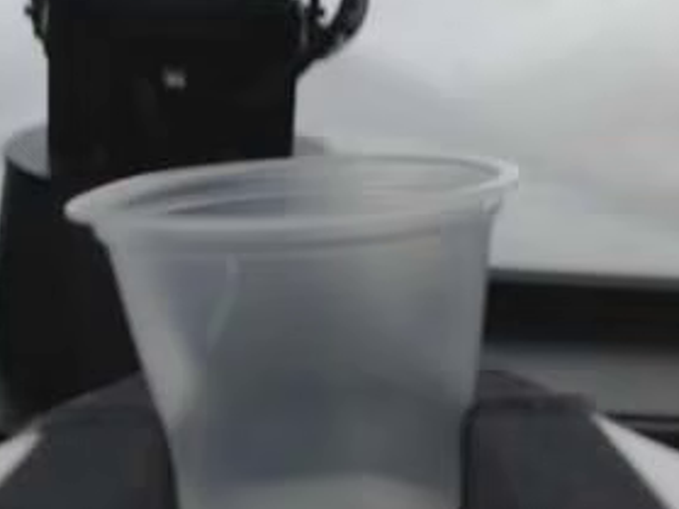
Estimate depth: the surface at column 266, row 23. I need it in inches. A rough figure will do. ~21 in
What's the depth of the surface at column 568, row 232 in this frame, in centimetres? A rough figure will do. ~84 cm
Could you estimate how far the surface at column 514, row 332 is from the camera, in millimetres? ~689 mm
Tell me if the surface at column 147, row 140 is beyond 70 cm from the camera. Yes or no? No
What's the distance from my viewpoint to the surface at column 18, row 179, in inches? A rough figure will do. ~20 in
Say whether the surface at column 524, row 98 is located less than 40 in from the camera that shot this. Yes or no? Yes
